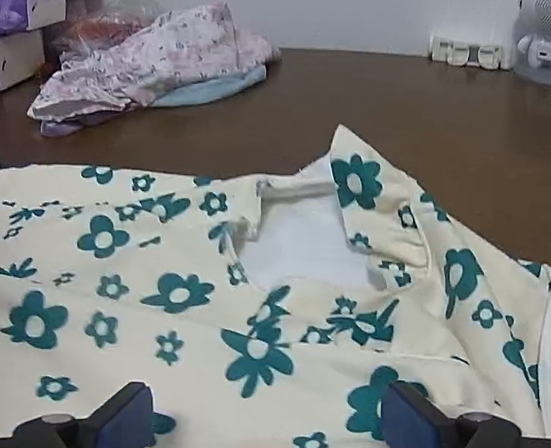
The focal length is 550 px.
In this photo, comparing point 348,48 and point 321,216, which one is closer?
point 321,216

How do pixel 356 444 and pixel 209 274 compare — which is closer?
pixel 356 444

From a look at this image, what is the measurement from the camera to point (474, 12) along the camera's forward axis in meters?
0.660

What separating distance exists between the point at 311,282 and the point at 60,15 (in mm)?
597

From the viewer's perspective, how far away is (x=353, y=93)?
545mm

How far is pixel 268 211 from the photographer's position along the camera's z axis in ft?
1.012

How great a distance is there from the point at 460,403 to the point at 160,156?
1.010 ft

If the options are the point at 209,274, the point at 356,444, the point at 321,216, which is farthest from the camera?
the point at 321,216

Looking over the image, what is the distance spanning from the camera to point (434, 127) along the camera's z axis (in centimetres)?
46.1

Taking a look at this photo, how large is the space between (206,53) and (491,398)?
19.85 inches

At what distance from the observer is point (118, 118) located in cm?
50.5

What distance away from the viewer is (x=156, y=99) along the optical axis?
0.519m

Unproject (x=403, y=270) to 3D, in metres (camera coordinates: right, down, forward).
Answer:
(0.062, 0.022, 0.267)

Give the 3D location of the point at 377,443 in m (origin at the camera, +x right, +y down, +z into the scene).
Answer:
(0.035, 0.073, 0.176)

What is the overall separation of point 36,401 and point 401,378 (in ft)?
0.436

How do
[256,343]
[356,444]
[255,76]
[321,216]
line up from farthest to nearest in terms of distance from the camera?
[255,76], [321,216], [256,343], [356,444]

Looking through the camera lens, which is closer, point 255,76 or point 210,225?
point 210,225

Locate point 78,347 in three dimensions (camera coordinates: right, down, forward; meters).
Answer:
(-0.082, 0.051, 0.218)

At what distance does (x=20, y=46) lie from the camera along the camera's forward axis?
0.643m

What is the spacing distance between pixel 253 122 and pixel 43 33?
42.1 cm

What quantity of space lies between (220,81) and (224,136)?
11.6 cm

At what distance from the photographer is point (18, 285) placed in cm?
24.7

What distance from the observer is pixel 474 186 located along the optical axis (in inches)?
14.25
